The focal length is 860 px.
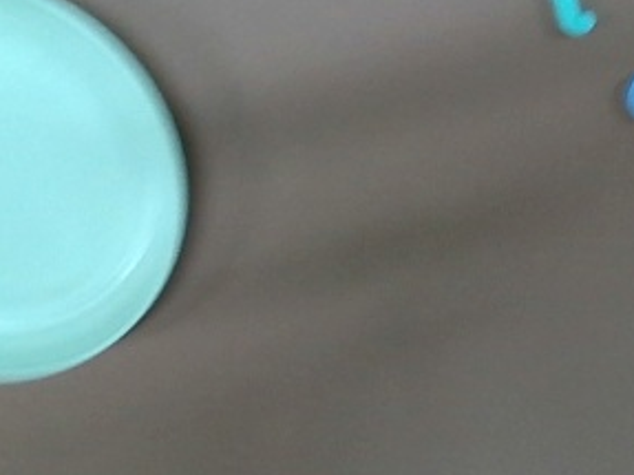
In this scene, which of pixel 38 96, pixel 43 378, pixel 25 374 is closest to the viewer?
pixel 38 96

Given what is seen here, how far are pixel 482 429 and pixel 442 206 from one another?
0.428 ft

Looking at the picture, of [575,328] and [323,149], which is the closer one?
[323,149]

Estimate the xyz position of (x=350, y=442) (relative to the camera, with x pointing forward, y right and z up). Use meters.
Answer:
(0.472, 0.019, -0.112)

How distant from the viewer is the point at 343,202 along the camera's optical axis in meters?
0.427

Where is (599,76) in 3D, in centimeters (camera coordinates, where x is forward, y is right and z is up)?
(40.6, 13.7, 7.8)

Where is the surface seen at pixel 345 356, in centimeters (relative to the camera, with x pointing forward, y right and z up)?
(45.5, 1.6, -6.3)

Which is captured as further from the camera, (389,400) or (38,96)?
(389,400)

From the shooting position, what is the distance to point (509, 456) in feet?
1.556

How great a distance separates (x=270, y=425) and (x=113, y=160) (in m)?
0.166

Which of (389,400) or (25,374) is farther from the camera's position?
(389,400)

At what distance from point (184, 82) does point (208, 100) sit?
0.55 inches

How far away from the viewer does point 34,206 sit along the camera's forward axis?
422 mm

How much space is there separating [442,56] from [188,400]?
224 millimetres

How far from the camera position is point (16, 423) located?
1.537 feet

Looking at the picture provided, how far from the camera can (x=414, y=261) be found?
437 mm

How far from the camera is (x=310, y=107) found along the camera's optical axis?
41.2cm

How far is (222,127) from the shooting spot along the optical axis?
415 millimetres

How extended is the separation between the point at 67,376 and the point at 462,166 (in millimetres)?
233

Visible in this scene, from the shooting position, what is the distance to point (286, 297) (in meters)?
0.444

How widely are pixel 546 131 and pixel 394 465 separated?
200mm

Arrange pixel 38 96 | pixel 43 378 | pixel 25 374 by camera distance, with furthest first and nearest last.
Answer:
1. pixel 43 378
2. pixel 25 374
3. pixel 38 96

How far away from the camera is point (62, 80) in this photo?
402 millimetres
